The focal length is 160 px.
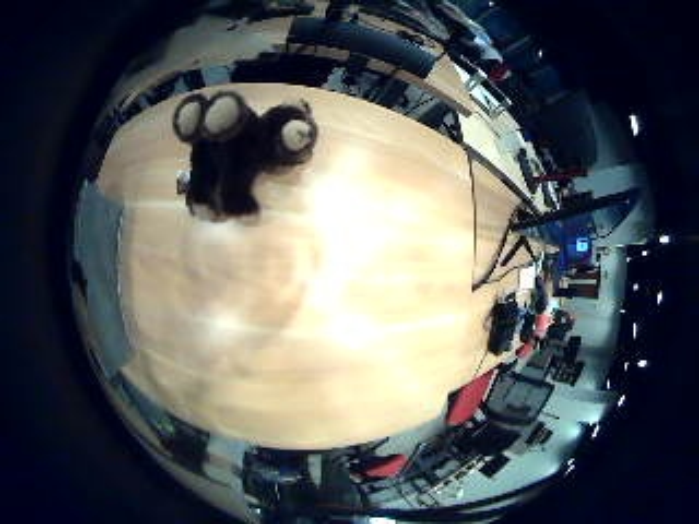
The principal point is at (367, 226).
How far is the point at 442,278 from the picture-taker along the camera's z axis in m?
0.298

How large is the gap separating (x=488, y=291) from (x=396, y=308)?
372 millimetres

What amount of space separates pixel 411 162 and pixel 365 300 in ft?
0.874

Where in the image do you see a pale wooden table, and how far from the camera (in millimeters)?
(328, 328), 220 millimeters

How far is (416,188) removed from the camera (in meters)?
0.293

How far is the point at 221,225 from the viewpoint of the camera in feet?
0.592

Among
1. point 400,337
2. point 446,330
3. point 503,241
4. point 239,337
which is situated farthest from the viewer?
point 503,241

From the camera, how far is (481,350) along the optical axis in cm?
40.5

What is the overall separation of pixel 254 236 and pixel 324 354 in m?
0.199

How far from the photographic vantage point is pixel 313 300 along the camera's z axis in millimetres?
217

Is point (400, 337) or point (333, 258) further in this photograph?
point (400, 337)

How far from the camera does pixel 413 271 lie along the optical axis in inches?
10.87

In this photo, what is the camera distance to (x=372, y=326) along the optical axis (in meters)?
0.242

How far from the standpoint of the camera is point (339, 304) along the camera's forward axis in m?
0.229

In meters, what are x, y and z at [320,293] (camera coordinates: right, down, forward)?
(-0.064, 0.075, 0.221)

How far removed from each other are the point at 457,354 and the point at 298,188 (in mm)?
476

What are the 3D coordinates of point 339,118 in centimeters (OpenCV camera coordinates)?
(-4.7, -22.2, 25.2)

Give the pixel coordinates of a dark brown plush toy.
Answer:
[234,153]

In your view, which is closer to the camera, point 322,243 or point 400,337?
point 322,243
